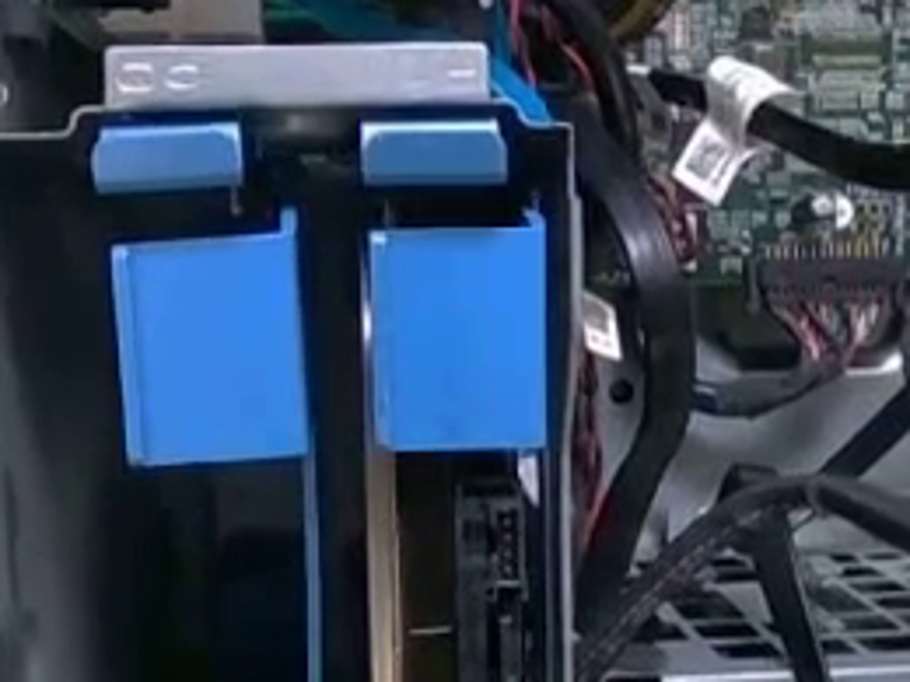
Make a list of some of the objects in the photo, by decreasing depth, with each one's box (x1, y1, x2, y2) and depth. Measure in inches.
black cable: [693, 353, 844, 420]; 11.7 in
black cable: [574, 115, 696, 626]; 8.0 in

